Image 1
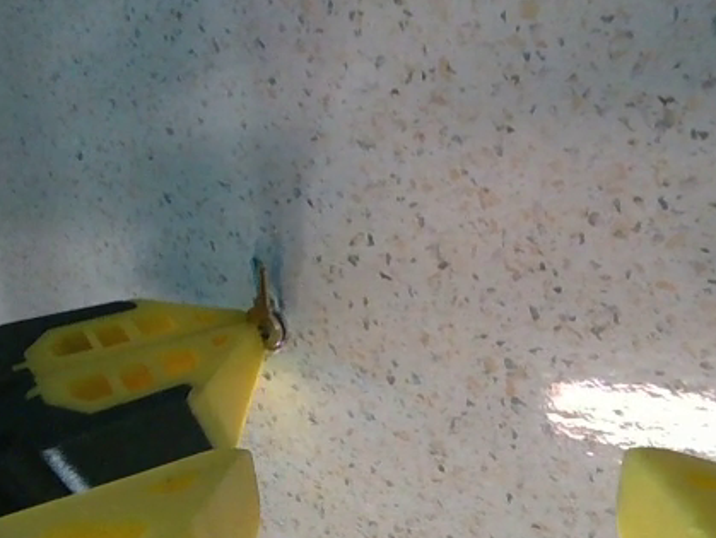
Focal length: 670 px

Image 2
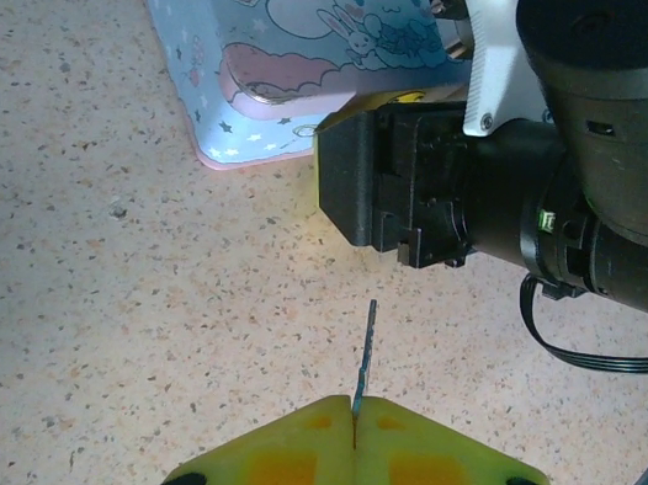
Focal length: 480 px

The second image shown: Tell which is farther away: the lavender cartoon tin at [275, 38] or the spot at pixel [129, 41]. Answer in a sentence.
The spot at pixel [129, 41] is farther.
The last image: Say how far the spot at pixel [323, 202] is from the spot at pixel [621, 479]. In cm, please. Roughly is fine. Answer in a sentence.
My estimate is 29 centimetres.
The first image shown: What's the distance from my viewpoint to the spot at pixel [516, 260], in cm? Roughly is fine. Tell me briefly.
Roughly 14 centimetres from the viewpoint.
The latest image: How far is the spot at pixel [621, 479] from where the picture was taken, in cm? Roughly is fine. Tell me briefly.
Estimated at 32 centimetres.
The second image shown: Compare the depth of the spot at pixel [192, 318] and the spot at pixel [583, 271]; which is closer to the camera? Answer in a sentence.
The spot at pixel [583, 271] is closer to the camera.
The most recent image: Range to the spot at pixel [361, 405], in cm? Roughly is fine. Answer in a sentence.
It's roughly 8 centimetres from the lens.
